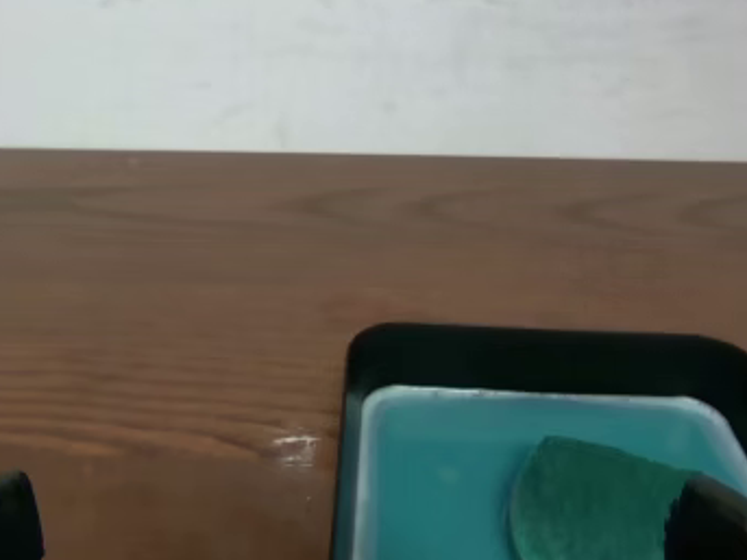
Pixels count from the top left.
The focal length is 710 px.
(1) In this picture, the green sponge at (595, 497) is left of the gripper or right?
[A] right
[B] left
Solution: [A]
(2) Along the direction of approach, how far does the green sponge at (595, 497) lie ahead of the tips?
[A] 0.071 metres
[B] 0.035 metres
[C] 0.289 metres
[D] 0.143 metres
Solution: [D]
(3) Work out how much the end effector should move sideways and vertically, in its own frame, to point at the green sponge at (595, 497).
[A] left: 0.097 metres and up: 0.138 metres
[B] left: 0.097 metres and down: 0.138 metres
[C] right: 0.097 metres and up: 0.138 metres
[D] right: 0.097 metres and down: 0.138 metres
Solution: [D]
